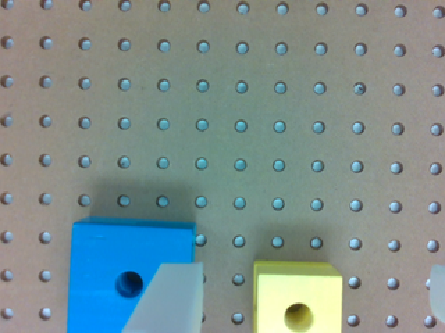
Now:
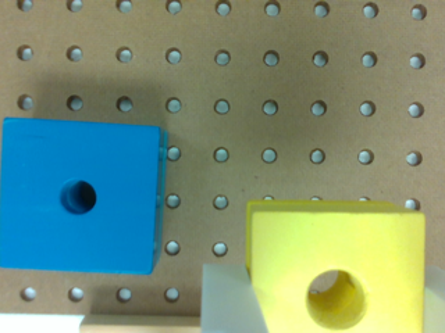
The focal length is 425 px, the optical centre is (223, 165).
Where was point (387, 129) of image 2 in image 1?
[372, 222]
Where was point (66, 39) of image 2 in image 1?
[117, 151]
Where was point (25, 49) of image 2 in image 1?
[84, 157]
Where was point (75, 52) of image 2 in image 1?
[123, 159]
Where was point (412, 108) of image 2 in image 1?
[392, 205]
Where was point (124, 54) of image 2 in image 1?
[162, 161]
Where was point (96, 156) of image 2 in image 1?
[144, 252]
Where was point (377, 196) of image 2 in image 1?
[364, 275]
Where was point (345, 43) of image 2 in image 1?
[338, 154]
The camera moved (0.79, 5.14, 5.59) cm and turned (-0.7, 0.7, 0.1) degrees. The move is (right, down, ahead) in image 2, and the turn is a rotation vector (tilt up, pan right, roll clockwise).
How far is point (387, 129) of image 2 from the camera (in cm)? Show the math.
Match in image 1: (372, 222)
Lens distortion: small
Corrected for the turn = (372, 222) rotated by (0.7, -0.7, -0.1) degrees = (366, 216)
Disparity in y = 216 − 129 = 87 px
Pixels from centre = 216 − 165 = 51 px
Depth = (focal length × move down − pixels from centre × move ahead) ÷ disparity = (425 × 5.14 − 51 × 5.59) ÷ 87 = (2184.5 − 285.09) ÷ 87 = 1899.41 ÷ 87 = 21.8 cm
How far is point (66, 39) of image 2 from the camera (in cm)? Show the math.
Match in image 1: (117, 151)
Lens distortion: small
Corrected for the turn = (117, 151) rotated by (0.7, -0.7, -0.1) degrees = (111, 146)
Disparity in y = 146 − 39 = 107 px
Pixels from centre = 146 − 165 = -19 px
Depth = (focal length × move down − pixels from centre × move ahead) ÷ disparity = (425 × 5.14 − (-19) × 5.59) ÷ 107 = (2184.5 − (-106.21)) ÷ 107 = 2290.71 ÷ 107 = 21.4 cm
